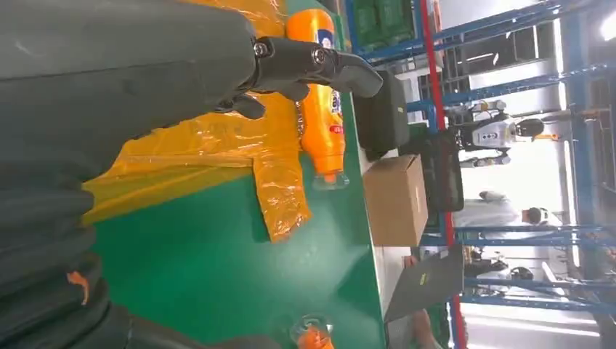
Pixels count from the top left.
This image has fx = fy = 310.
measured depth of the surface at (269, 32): 18.5 inches
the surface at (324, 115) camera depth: 19.1 inches
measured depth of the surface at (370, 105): 32.0 inches
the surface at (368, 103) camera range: 32.0 inches
